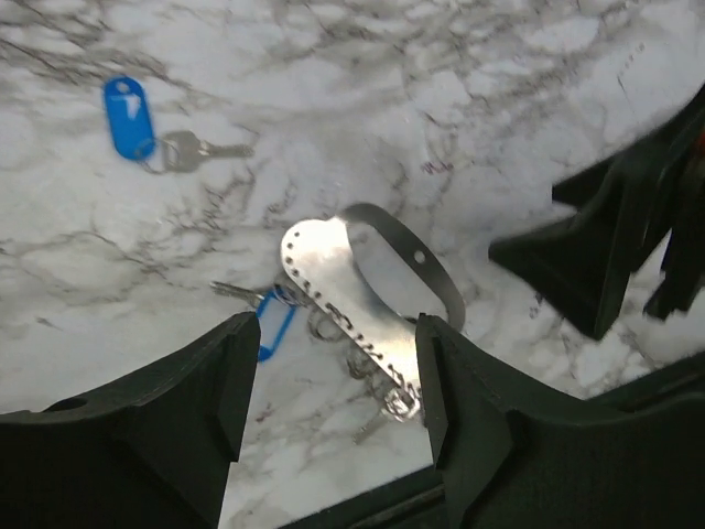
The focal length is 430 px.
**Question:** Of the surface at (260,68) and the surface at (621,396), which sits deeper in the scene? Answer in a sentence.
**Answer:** I think the surface at (621,396).

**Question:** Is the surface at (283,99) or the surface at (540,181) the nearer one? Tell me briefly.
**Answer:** Looks like the surface at (283,99).

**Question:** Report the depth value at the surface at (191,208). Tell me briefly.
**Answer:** 25.9cm or so.

